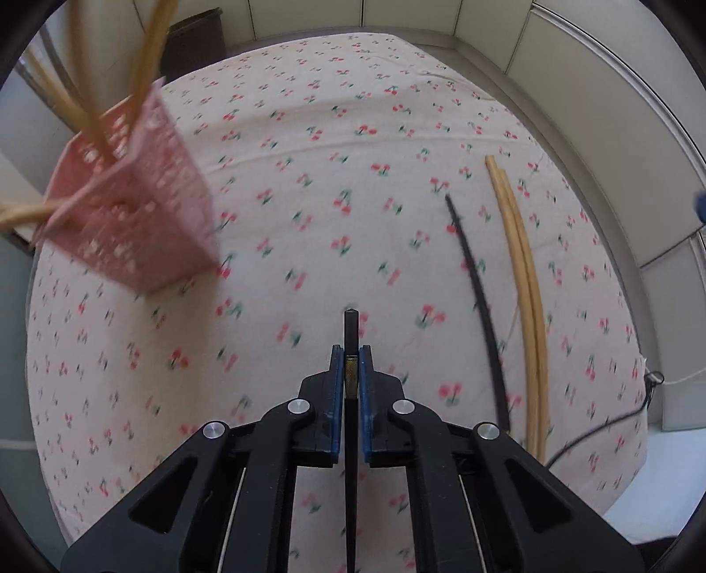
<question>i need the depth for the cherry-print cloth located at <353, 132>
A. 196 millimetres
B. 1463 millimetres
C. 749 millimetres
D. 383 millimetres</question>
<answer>A. 196 millimetres</answer>
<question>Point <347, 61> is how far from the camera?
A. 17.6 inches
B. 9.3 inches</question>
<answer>B. 9.3 inches</answer>
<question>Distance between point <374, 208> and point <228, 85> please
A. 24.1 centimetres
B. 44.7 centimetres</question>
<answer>A. 24.1 centimetres</answer>
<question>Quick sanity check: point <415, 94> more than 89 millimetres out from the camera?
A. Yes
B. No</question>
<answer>A. Yes</answer>
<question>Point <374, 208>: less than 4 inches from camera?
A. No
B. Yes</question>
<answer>A. No</answer>
